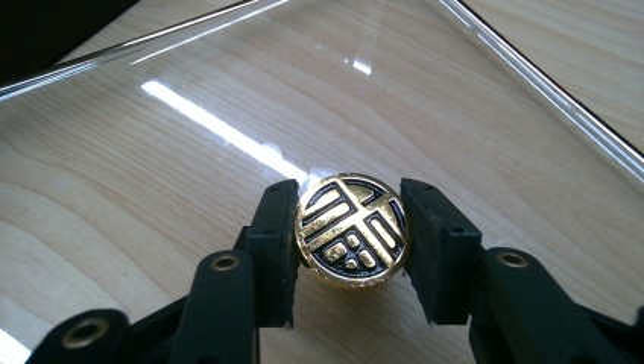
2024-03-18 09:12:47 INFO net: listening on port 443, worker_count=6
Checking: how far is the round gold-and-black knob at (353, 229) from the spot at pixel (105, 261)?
~9.6 centimeters.
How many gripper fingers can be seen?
Two gripper fingers
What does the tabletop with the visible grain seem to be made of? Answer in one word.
Wood
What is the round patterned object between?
The two black gripper fingers
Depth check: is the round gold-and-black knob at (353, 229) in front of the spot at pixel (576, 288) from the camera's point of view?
Yes.
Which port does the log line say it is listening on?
The log line says it is listening on port 443.
